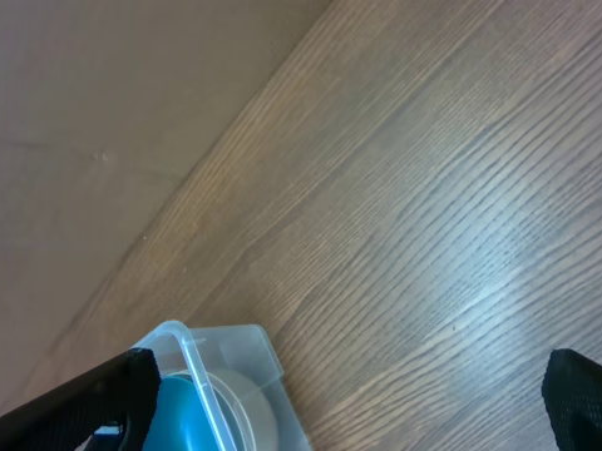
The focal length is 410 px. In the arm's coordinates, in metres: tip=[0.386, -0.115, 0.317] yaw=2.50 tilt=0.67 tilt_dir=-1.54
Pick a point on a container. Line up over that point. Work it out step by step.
Container: at (225, 358)
Where the gripper would land: (495, 286)
Error right in the image ≈ -0.288 m
Error up in the image ≈ -0.092 m
Image right, in the arm's axes = (cos(yaw), sin(yaw)) = (cos(2.50), sin(2.50)) = (-0.801, 0.598)
Image up, in the arm's axes = (-sin(yaw), cos(yaw)) = (-0.598, -0.801)
Move = error right × image right + error up × image up = -0.288 × (-0.801, 0.598) + (-0.092) × (-0.598, -0.801) = (0.286, -0.099) m
Goal = tip + move = (0.386, -0.115) + (0.286, -0.099) = (0.672, -0.214) m
Length of the move = √(0.286² + (-0.099)²) = 0.303 m
Lined up before the move (within 0.02 m)? 0.303 ≥ 0.02, so no
